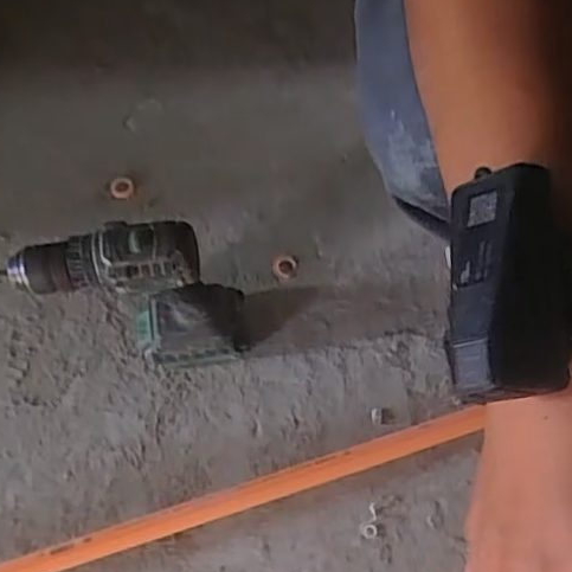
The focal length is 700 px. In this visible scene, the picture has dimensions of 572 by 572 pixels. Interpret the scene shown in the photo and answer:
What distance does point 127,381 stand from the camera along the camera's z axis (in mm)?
793

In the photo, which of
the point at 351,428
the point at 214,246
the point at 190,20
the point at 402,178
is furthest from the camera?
the point at 190,20

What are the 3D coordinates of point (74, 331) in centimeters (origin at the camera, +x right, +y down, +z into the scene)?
(-23.3, 5.4, 82.2)

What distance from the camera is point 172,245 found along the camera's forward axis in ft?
1.954

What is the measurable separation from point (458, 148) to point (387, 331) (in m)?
0.522

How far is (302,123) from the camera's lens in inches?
33.56

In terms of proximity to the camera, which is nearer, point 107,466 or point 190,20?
point 107,466

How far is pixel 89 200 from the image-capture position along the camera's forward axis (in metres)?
0.906

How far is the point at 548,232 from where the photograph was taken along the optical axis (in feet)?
0.739

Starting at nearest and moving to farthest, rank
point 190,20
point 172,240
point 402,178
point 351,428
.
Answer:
point 402,178 → point 172,240 → point 351,428 → point 190,20

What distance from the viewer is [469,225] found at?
0.218m

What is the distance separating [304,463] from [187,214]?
13.15 inches

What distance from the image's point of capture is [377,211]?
840 mm

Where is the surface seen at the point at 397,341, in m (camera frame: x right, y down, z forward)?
(0.124, 0.062, 0.769)

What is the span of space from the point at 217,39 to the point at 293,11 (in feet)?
0.363

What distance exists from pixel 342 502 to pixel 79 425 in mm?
297

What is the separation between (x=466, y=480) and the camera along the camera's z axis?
0.704 m

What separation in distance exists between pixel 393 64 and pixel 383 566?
1.622 feet

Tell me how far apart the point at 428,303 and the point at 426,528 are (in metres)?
0.251

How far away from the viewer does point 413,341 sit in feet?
2.509

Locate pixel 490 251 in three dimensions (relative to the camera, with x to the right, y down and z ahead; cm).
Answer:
(6.1, -1.0, 20.6)

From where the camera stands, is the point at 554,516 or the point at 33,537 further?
the point at 33,537

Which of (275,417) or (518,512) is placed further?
(275,417)
